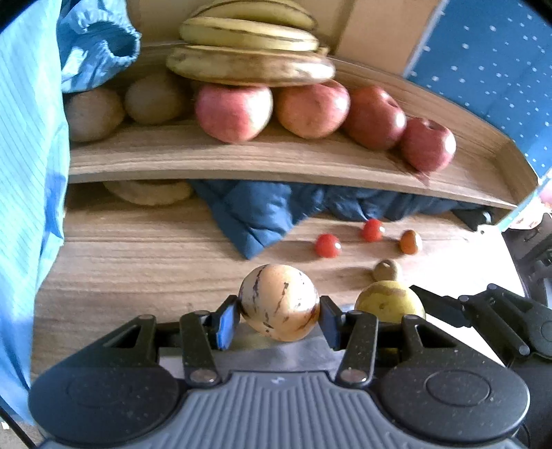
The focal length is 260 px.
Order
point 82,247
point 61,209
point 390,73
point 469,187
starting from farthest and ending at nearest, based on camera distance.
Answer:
point 469,187 > point 390,73 > point 82,247 > point 61,209

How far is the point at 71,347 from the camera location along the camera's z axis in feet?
0.51

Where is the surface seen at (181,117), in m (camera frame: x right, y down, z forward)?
(-0.093, -0.118, 0.216)

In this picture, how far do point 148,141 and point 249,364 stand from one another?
8.31 inches

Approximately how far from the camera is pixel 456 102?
10.51 inches

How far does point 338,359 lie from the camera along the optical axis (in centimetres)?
20.6

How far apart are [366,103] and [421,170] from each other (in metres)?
0.10

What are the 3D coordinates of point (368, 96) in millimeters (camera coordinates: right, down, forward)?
(89, -140, 213)

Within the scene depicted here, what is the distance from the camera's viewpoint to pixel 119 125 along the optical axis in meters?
0.20

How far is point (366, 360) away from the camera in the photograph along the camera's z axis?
0.216 feet

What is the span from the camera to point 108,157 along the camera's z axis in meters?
0.18

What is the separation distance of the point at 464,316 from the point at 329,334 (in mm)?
106

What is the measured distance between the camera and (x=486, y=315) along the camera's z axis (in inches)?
4.57

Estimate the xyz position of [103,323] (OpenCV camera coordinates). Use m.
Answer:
(-0.152, 0.072, 0.176)

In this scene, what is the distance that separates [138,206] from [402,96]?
1.085 feet

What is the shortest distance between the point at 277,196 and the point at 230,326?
14.3 centimetres

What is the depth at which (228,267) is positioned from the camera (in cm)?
23.0

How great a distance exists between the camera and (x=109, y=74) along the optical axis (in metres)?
0.15

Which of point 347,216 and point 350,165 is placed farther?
point 347,216

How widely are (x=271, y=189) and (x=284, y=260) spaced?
69mm

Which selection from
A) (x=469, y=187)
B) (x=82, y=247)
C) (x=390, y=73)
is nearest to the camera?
(x=82, y=247)

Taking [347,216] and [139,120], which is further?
[347,216]
